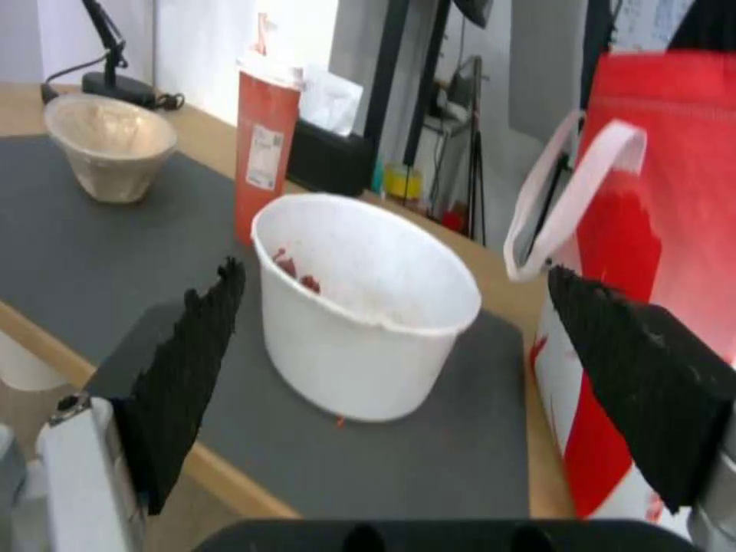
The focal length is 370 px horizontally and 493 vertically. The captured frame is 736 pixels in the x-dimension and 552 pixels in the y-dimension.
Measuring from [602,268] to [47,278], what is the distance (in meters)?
0.505

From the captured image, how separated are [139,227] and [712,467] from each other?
55.0cm

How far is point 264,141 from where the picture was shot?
0.472 metres

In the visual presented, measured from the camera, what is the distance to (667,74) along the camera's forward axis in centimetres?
24.3

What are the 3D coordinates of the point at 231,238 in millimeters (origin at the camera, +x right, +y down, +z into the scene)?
(-194, -41, 527)

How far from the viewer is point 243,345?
1.234 feet

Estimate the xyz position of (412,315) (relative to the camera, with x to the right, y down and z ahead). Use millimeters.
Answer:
(54, 36, 460)

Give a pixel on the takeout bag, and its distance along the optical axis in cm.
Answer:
[659,192], 24.5 cm

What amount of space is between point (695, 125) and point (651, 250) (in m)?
0.062

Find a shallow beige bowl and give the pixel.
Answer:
[110,146]

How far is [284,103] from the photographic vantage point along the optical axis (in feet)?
1.513

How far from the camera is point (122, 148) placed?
584 mm

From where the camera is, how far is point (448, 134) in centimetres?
200.5

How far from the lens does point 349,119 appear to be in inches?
31.22

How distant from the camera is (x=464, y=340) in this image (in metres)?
0.505

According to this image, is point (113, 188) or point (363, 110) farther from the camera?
point (363, 110)

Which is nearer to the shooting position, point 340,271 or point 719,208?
point 719,208

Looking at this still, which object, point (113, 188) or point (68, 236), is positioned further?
point (113, 188)

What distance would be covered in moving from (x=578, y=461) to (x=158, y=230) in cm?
51.3
